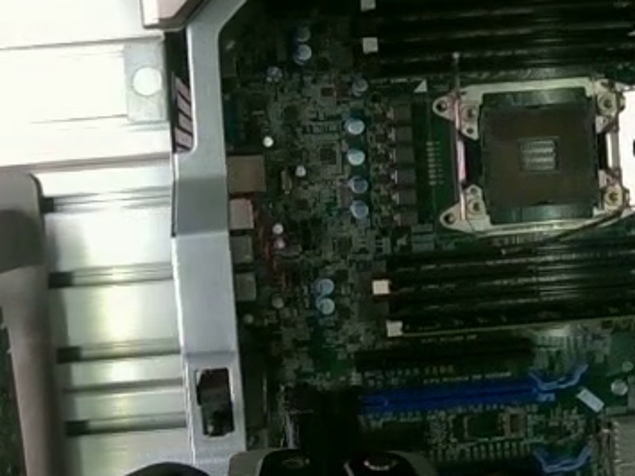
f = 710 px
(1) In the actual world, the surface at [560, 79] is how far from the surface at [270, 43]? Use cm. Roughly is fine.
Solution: 15
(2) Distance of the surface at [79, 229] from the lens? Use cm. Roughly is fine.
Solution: 36
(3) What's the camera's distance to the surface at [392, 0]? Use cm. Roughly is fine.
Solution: 34
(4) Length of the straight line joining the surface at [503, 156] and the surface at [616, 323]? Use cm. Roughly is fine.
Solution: 10
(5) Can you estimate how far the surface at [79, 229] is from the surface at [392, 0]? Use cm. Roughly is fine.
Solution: 20
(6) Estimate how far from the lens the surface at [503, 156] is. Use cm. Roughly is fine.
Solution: 36
